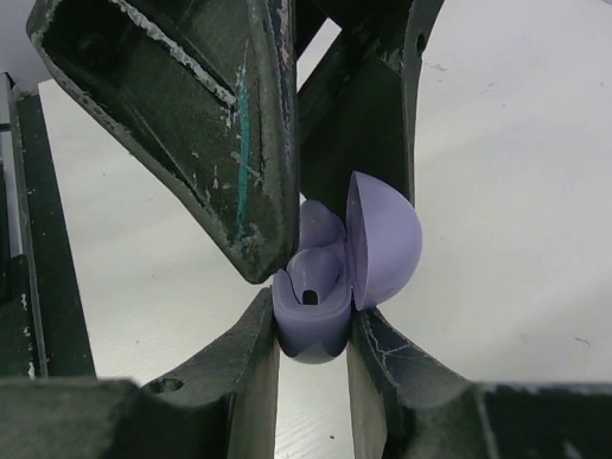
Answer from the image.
### Please tell me the depth of the spot at pixel 332,452 as seen from the camera. Answer in a sentence.
The estimated depth of the spot at pixel 332,452 from the camera is 27.4 centimetres.

### Please tell me the depth of the spot at pixel 390,274 as seen from the camera. Answer in a sentence.
The estimated depth of the spot at pixel 390,274 from the camera is 10.6 centimetres.

### Please tell me the depth of the spot at pixel 31,369 as seen from the camera. Answer in a sentence.
The estimated depth of the spot at pixel 31,369 from the camera is 33.4 centimetres.

### Please tell me the depth of the spot at pixel 410,152 as seen from the camera. Answer in a sentence.
The estimated depth of the spot at pixel 410,152 from the camera is 14.1 centimetres.

### Please tell me the depth of the spot at pixel 520,335 as seen from the camera. Answer in a sentence.
The estimated depth of the spot at pixel 520,335 from the camera is 30.9 centimetres.

### Please tell me the depth of the spot at pixel 446,192 as seen from the camera. Answer in a sentence.
The estimated depth of the spot at pixel 446,192 from the camera is 40.4 centimetres.

